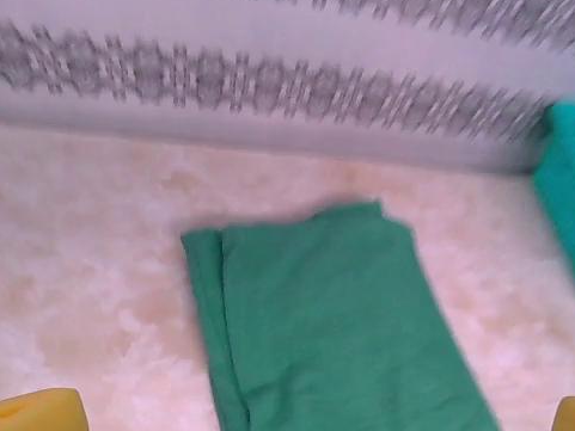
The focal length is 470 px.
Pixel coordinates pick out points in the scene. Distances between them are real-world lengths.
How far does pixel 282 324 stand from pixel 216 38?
276 millimetres

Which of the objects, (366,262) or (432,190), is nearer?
(366,262)

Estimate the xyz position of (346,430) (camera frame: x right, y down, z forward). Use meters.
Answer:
(0.048, 0.178, 0.377)

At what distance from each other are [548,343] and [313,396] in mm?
269

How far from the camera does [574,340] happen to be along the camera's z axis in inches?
18.97

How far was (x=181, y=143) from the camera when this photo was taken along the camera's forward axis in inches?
21.07

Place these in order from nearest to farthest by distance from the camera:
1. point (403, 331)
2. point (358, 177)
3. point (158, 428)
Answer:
point (158, 428), point (403, 331), point (358, 177)

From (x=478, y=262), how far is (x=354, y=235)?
157 mm

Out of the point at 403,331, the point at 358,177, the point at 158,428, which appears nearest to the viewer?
the point at 158,428

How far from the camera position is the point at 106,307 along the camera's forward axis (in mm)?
406

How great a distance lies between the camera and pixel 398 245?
49.1 centimetres

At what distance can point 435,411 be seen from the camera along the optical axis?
1.314 ft

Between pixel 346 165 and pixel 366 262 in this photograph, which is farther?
pixel 346 165

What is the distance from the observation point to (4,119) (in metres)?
0.511

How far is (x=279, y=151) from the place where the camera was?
0.559 meters

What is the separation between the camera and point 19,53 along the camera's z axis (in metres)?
0.456

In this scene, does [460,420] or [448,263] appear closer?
[460,420]

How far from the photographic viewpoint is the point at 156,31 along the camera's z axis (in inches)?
17.72

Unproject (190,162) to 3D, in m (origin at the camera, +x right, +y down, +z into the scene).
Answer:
(-0.104, -0.056, 0.521)

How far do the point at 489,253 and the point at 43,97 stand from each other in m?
0.510

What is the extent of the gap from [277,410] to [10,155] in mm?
358

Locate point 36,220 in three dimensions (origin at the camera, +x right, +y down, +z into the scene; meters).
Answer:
(-0.230, 0.005, 0.443)

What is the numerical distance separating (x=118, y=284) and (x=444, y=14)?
39.8 centimetres
